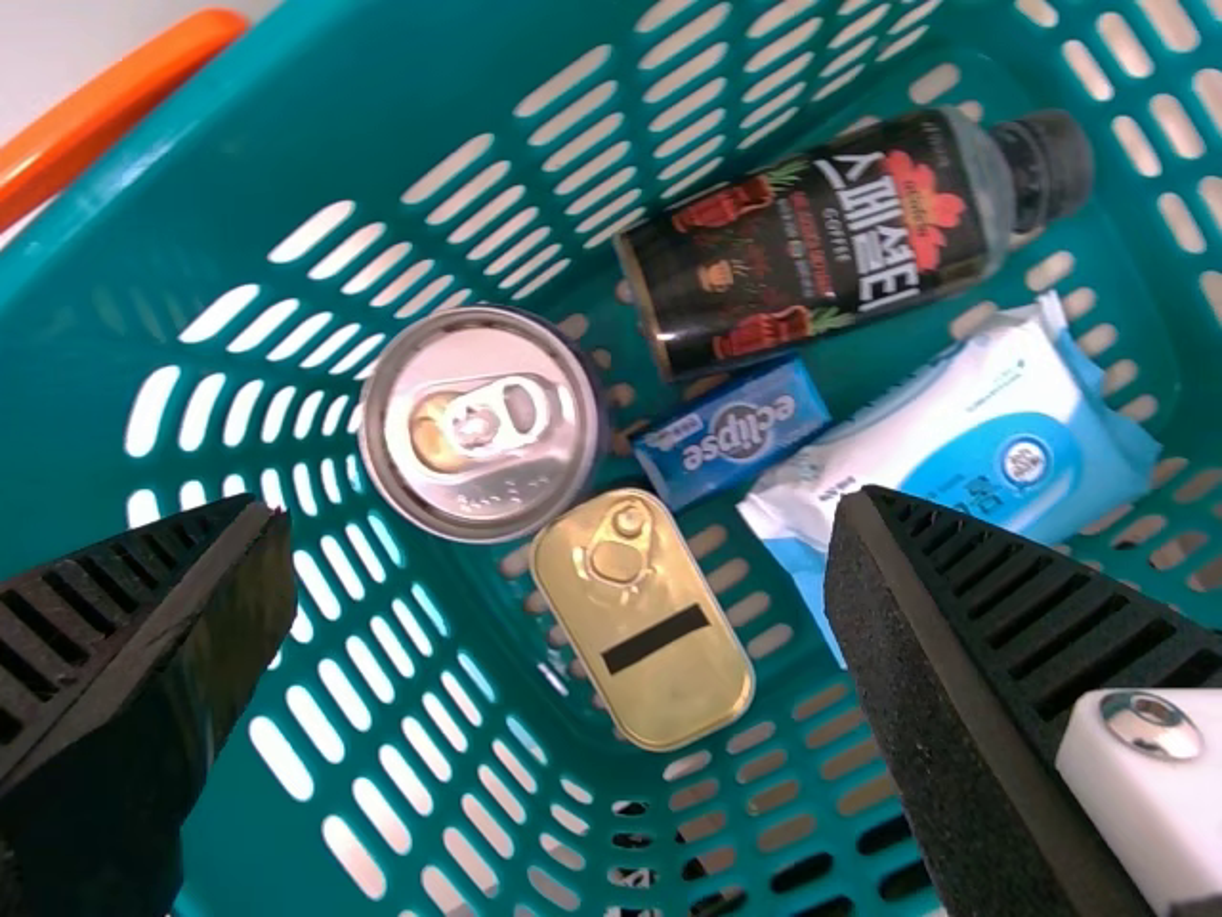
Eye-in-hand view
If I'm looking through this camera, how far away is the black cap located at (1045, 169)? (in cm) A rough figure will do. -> Roughly 25 centimetres
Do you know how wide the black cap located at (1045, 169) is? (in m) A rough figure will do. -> Roughly 0.03 metres
